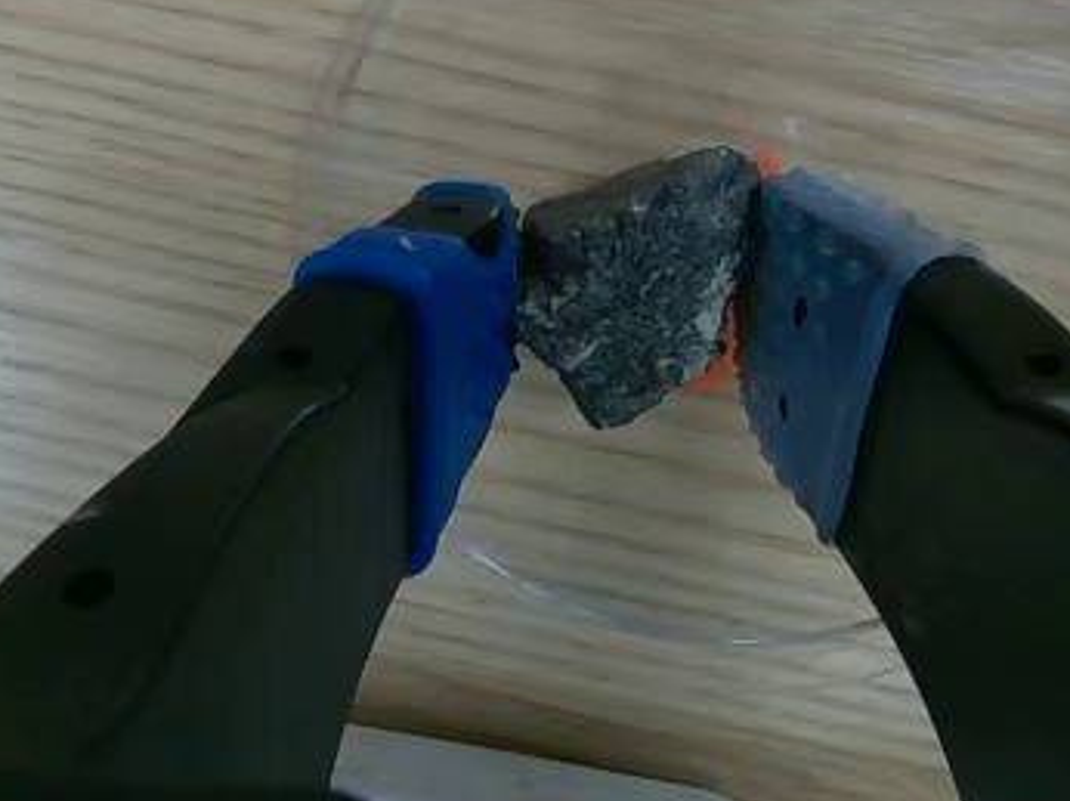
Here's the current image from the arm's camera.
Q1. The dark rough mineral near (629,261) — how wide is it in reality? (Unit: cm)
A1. Approx. 2.7 centimetres

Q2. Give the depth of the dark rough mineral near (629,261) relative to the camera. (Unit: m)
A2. Approx. 0.131 metres

